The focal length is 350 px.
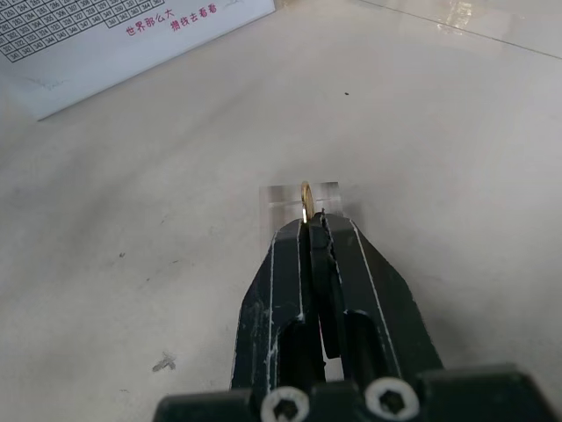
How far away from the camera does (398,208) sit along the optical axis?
0.412 feet

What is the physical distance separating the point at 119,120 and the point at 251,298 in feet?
0.493

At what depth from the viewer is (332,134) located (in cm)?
15.1

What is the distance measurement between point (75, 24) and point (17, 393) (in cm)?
16.7

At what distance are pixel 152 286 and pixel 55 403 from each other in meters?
0.044

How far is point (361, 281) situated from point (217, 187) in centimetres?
9.1

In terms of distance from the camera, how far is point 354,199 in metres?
0.129

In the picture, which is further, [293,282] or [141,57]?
[141,57]

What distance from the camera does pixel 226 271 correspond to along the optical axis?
12.2 centimetres

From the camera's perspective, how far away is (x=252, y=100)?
0.173 m

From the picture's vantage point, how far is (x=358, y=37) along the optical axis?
0.629 feet

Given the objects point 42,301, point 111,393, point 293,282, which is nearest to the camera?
point 293,282

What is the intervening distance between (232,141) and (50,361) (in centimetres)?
10.7

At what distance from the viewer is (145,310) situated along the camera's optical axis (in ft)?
0.389

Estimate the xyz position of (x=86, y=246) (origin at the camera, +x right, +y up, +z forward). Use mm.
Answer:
(-76, -14, 137)

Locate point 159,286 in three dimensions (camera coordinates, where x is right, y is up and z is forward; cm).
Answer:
(-4.2, -2.7, 12.3)

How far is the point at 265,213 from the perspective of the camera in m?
0.132

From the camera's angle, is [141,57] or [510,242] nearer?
[510,242]

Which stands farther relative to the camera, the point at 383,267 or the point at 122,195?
the point at 122,195

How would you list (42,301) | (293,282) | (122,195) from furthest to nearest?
(122,195) > (42,301) > (293,282)

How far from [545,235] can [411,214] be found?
0.142ft

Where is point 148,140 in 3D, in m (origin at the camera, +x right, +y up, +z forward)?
(-0.062, 0.034, 0.167)

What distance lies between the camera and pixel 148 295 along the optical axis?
4.77 inches
